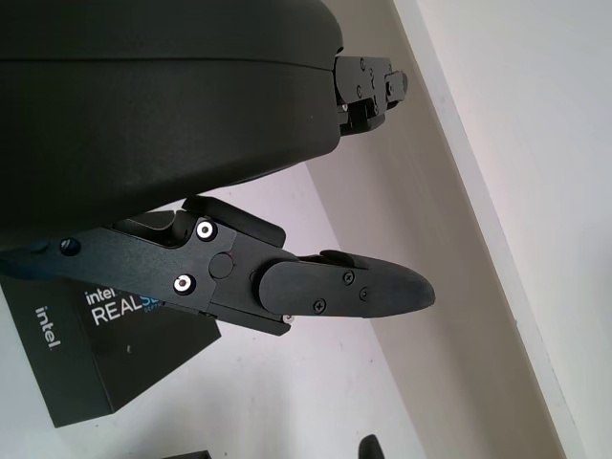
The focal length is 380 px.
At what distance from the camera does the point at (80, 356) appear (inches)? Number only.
8

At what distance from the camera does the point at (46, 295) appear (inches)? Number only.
8

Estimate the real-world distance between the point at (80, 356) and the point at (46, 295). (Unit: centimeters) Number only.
4

